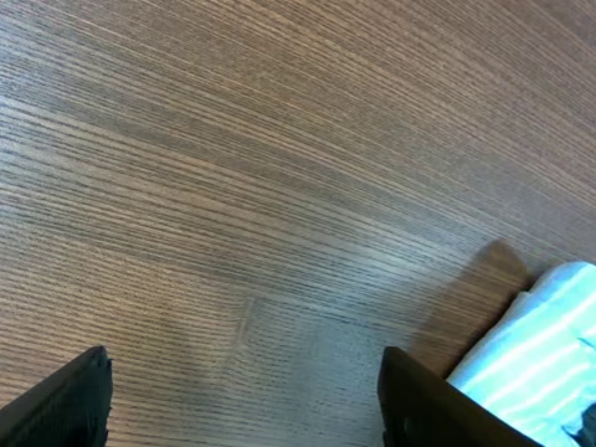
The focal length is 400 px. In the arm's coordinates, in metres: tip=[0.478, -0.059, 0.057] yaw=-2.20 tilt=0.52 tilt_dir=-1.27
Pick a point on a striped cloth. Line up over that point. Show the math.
Striped cloth: pixel (548, 361)
Going straight down, the gripper lands at: (190, 301)
Gap right in the image ≈ 0.163 m
Gap up in the image ≈ -0.034 m
Image right, in the arm's axes = (cos(yaw), sin(yaw)) = (cos(-2.20), sin(-2.20)) = (-0.589, -0.808)
Image up, in the arm's axes = (-sin(yaw), cos(yaw)) = (0.808, -0.589)
Move = gap right × image right + gap up × image up = 0.163 × (-0.589, -0.808) + (-0.034) × (0.808, -0.589) = (-0.123, -0.112) m
Goal = tip + move = (0.478, -0.059) + (-0.123, -0.112) = (0.355, -0.171) m
Distance to move = √((-0.123)² + (-0.112)²) = 0.166 m
Lined up before moving (within 0.02 m)? 0.166 ≥ 0.02, so no
